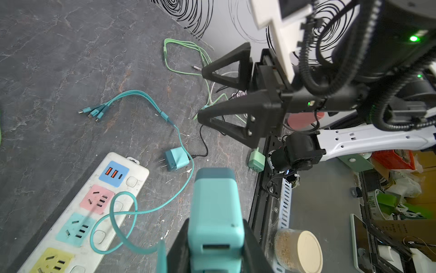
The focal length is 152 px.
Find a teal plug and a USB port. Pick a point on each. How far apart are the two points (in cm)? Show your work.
Teal plug: at (216, 207), depth ~ 7.6 cm
USB port: at (216, 247), depth ~ 6.8 cm
Difference in the image plane ~ 1.3 cm
Depth difference = 7.6 - 6.8 = 0.8 cm
Distance = sqrt(difference in the image plane**2 + depth difference**2) = sqrt(1.3**2 + 0.8**2) = 1.5 cm
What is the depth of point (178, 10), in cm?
56.2
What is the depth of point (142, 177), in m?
0.284
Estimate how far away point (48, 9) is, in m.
0.349
